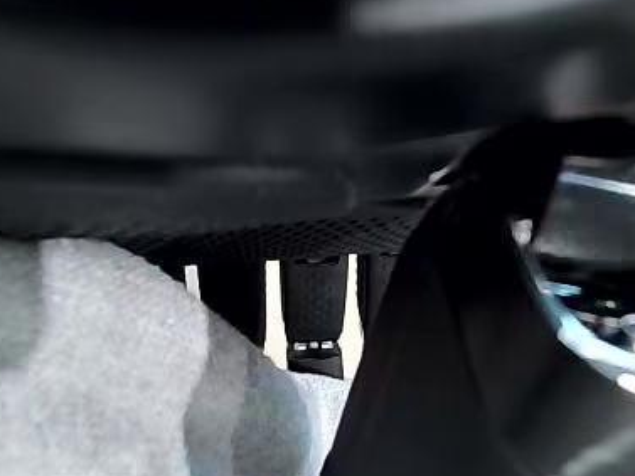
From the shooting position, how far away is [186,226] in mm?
75

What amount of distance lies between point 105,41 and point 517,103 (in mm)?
40

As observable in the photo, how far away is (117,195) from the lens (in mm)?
64

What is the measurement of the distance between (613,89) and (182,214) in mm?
51

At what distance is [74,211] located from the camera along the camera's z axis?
0.216 ft

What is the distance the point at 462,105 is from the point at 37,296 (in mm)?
55

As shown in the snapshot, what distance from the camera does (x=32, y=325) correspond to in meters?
0.060

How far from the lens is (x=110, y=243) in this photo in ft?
0.250

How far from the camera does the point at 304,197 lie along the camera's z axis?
69 millimetres

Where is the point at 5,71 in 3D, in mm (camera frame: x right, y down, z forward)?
(-30, -16, 49)

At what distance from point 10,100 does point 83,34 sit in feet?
0.036

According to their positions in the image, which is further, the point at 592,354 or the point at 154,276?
the point at 154,276

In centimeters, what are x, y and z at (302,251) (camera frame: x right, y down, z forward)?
(-0.3, 0.3, 9.2)

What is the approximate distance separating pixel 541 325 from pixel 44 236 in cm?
6.2

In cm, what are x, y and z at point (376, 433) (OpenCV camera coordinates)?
(0.8, 2.5, 6.4)

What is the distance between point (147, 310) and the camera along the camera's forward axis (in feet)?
0.245

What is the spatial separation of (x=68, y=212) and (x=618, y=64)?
0.063 meters

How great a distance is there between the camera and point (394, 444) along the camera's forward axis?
0.061 metres

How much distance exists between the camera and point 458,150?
62 mm

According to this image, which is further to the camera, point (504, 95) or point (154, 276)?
point (154, 276)
